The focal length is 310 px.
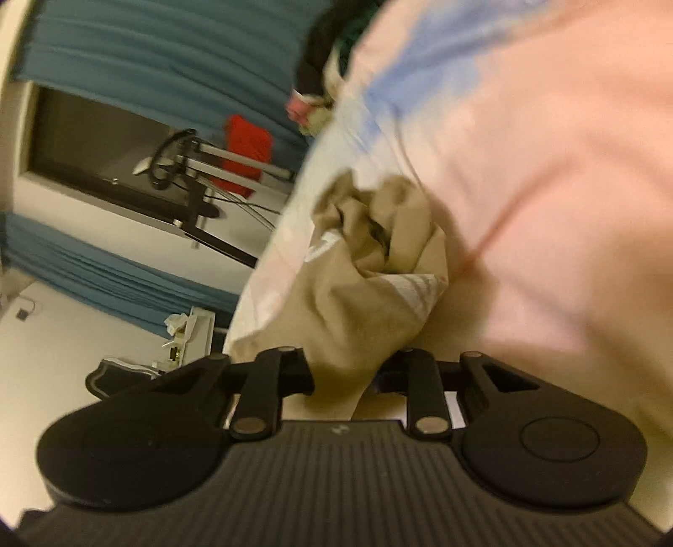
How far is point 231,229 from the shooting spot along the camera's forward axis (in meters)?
1.73

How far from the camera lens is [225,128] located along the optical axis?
1095mm

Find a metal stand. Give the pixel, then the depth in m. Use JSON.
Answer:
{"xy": [216, 170], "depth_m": 0.987}

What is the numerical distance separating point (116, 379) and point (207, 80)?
171.1 centimetres

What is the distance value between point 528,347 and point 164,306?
2199mm

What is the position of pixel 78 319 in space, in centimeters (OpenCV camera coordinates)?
(-188.7, 39.0, 161.6)

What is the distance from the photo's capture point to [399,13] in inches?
14.19

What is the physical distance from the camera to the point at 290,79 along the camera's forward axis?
1286 mm

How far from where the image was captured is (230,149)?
110.1cm

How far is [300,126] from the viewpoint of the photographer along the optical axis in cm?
126.7

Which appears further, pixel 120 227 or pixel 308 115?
pixel 120 227

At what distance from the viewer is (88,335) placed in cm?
157.9

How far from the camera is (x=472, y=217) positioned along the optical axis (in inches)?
6.66

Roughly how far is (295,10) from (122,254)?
179.1 centimetres

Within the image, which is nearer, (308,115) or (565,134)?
(565,134)

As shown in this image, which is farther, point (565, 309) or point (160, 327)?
point (160, 327)

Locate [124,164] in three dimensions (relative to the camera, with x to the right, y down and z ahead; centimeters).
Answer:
(-134.6, -62.0, 151.5)

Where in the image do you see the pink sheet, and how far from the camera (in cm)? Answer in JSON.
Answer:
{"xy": [547, 168], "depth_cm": 12.6}

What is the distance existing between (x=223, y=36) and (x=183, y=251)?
131.6 centimetres
